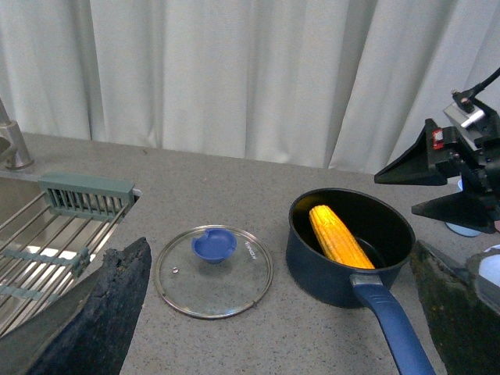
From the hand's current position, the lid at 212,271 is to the left.
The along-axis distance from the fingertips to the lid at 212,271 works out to 25.2 centimeters.
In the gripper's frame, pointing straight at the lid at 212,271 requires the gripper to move down.
